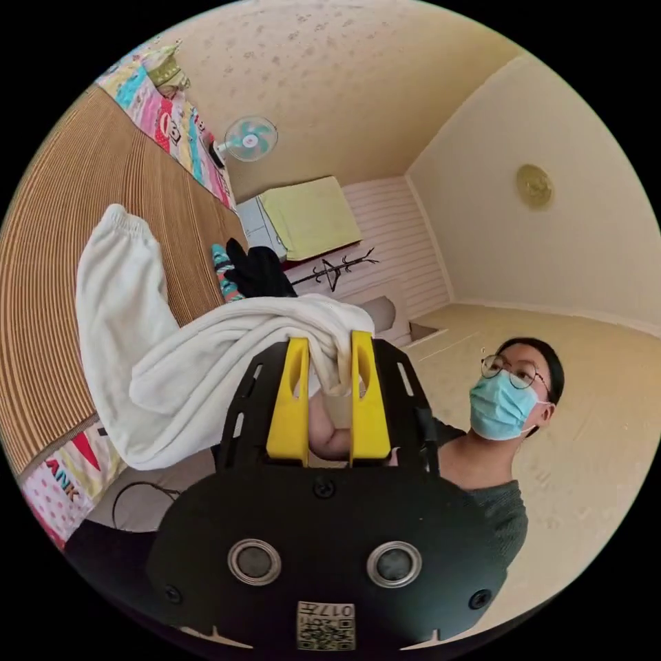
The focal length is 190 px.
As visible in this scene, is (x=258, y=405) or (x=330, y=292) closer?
(x=258, y=405)

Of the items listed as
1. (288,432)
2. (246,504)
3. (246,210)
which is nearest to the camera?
(246,504)

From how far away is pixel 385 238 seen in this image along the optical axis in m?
2.925

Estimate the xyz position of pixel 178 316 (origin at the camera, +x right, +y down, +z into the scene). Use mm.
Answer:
(-465, -64, 482)

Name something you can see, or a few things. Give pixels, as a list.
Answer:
- bamboo mat [40,289]

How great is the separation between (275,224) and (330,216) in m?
0.790

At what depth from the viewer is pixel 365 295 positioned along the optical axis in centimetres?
305.0

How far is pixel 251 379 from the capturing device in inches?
3.40

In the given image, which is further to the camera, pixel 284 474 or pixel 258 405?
pixel 258 405

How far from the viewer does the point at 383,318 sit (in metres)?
3.196

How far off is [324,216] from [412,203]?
1.721 meters

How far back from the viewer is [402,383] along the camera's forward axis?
87mm

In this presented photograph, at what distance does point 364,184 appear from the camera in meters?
2.679

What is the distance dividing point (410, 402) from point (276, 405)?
0.057 metres

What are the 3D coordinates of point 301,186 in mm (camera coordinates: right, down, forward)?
(-429, -2104, 2232)

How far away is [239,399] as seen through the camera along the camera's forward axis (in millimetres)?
77

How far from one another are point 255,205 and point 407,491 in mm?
2984

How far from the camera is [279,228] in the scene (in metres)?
2.325
